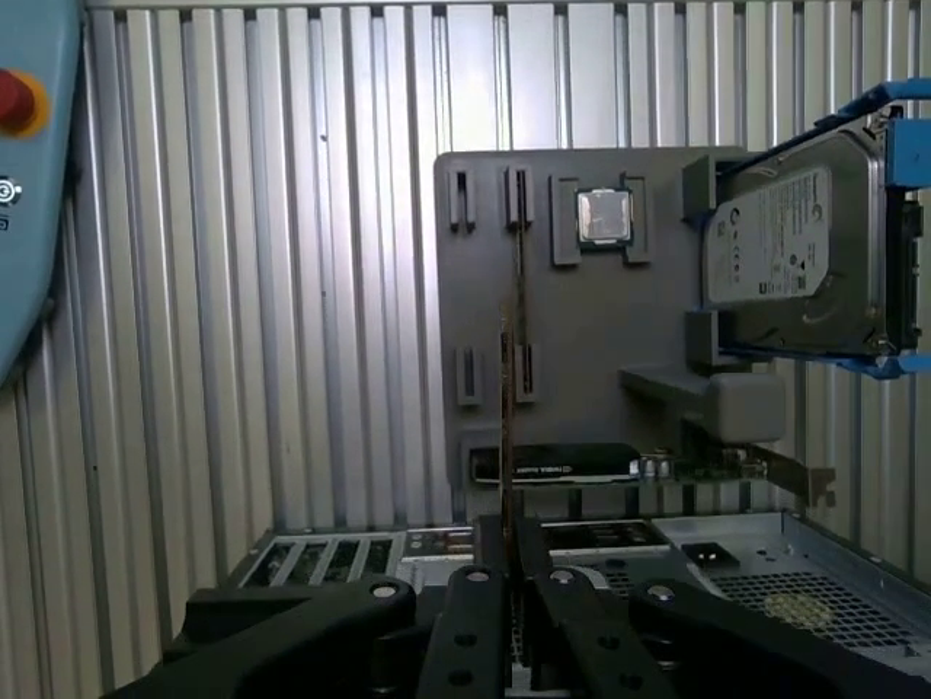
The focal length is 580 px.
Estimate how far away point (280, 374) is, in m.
0.37
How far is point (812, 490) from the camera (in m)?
0.26
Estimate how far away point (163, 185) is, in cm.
36.3
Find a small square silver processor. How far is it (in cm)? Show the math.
Pixel: (602, 207)
Edges: (604, 190), (604, 245)
Apparent size = 245 - 190 = 55 px
Real size: about 3.4 cm
Distance from the camera = focal length * real size / apparent size = 580 * 3.4 / 55 = 35.9 cm
